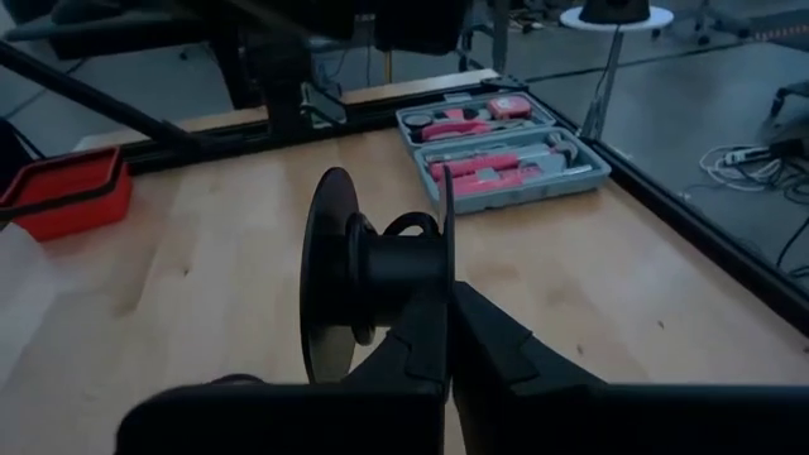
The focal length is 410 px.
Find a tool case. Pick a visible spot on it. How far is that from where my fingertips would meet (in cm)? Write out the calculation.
Where the fingertips would meet: pixel (447, 300), depth ≈ 10.9 cm
Tool case: pixel (529, 164), depth ≈ 47.9 cm
Forward = object depth − fingertip depth = 47.9 − 10.9 = 37.0 cm
Right of the fingertips ≈ 13.1 cm
Down from the fingertips ≈ -9.4 cm
Distance = √(forward² + right² + down²) = √(37.0² + 13.1² + (-9.4)²) = 40.4 cm
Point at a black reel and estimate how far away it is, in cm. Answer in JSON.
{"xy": [367, 267], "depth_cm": 12.5}
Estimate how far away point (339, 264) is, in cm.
12.6
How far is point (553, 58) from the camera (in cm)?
302.5
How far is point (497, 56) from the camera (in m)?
2.60
